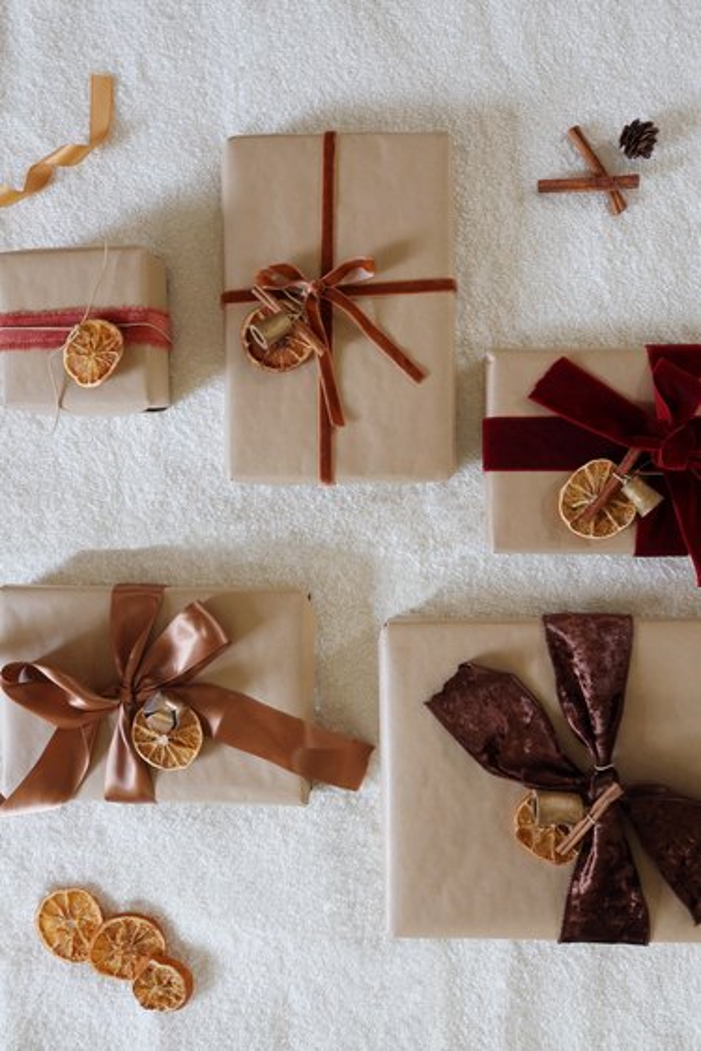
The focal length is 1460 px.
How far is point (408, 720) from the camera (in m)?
1.08
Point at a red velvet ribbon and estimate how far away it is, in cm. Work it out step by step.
Pixel: (341, 300)
Endpoints: (326, 135), (333, 479)
Span in pixels = √((333 − 326)² + (479 − 135)²) = 344 px
True span ≈ 25.0 cm
Depth = focal length × true span / span in pixels = 1460 × 25.0 / 344 = 106.1 cm
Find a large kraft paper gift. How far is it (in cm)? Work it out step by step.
Pixel: (376, 283)
Endpoints: (339, 137), (350, 477)
Span in pixels = √((350 − 339)² + (477 − 137)²) = 340 px
True span ≈ 25.1 cm
Depth = focal length × true span / span in pixels = 1460 × 25.1 / 340 = 107.8 cm
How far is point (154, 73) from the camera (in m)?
1.13
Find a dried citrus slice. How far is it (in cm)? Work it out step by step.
Pixel: (587, 496)
Endpoints: (578, 470), (610, 535)
Span in pixels = √((610 − 578)² + (535 − 470)²) = 72 px
True span ≈ 5.3 cm
Depth = focal length × true span / span in pixels = 1460 × 5.3 / 72 = 107.5 cm
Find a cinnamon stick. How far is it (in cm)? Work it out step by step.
Pixel: (589, 184)
Endpoints: (539, 186), (638, 182)
Span in pixels = √((638 − 539)² + (186 − 182)²) = 99 px
True span ≈ 7.5 cm
Depth = focal length × true span / span in pixels = 1460 × 7.5 / 99 = 110.6 cm
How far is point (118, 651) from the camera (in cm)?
108.2
